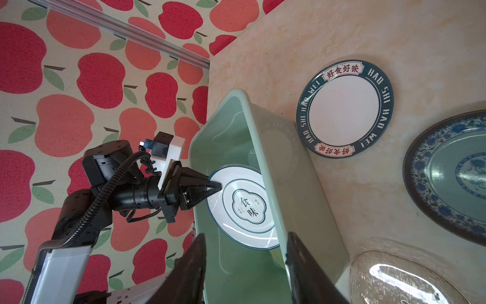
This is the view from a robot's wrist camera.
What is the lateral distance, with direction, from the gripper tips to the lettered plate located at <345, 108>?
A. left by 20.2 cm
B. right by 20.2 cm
B
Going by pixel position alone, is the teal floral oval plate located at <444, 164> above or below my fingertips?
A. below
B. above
B
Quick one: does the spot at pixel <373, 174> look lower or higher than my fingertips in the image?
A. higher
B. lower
A
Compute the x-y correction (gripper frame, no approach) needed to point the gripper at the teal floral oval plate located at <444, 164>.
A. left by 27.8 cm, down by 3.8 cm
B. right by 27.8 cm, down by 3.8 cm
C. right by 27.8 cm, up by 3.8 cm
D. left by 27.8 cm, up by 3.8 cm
B
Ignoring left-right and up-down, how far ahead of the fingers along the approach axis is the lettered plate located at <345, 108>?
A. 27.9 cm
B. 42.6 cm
A
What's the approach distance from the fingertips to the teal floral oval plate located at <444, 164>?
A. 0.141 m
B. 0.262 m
A
